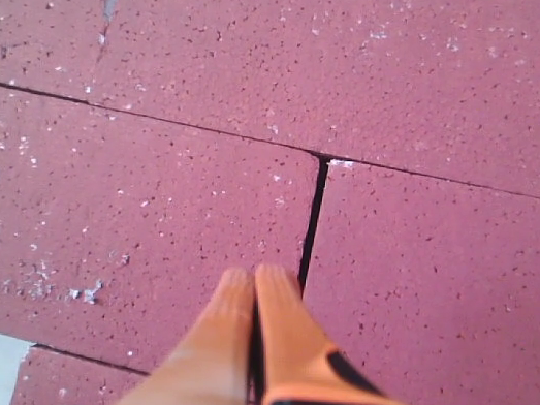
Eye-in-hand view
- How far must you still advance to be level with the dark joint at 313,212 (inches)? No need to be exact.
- around 5 inches
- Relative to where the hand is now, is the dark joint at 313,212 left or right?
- right
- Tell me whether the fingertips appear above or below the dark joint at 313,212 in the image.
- below
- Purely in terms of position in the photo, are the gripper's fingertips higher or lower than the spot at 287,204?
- lower
